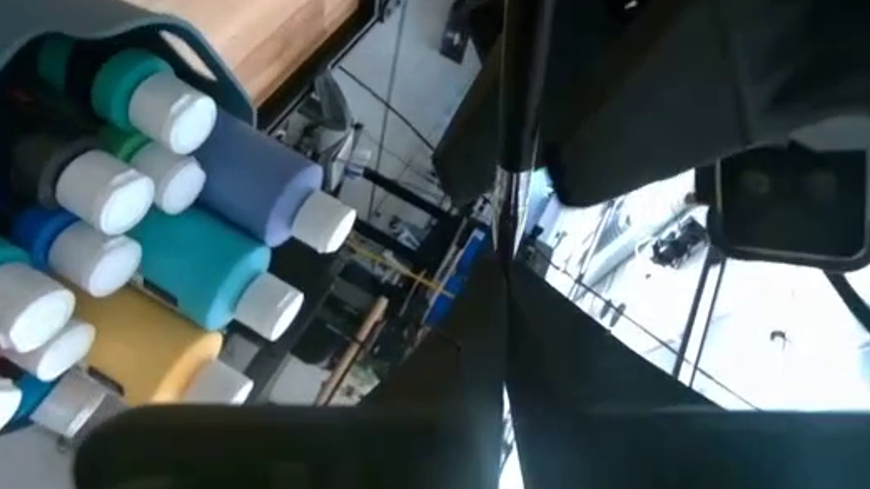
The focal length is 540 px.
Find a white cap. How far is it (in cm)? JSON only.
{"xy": [106, 192], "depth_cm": 20.4}
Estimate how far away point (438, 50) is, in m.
4.180
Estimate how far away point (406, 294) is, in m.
2.925
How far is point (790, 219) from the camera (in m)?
0.154
